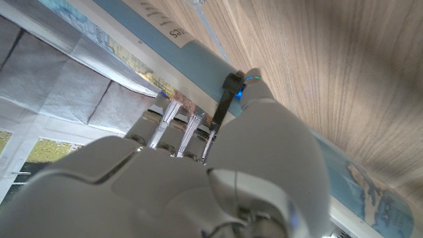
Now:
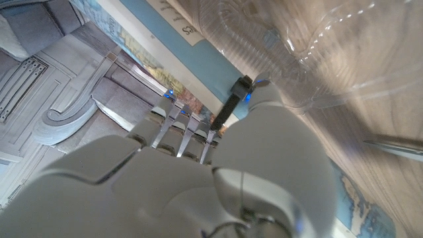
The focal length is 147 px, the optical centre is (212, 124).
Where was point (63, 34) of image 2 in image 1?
out of view
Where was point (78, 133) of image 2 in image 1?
out of view
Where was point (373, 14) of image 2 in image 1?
out of view
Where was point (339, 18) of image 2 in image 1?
out of view
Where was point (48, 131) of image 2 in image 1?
out of view
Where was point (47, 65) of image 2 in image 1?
out of view
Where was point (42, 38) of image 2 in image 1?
out of view
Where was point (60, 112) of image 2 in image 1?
out of view
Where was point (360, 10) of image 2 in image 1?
out of view
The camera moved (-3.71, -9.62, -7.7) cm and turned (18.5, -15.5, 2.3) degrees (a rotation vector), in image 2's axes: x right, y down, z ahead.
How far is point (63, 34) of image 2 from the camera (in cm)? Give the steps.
In image 1: out of view, so can't triangulate
Estimated depth ≈ 44.6 cm
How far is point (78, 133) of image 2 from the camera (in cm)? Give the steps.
In image 1: out of view, so can't triangulate
Estimated depth ≈ 49.7 cm
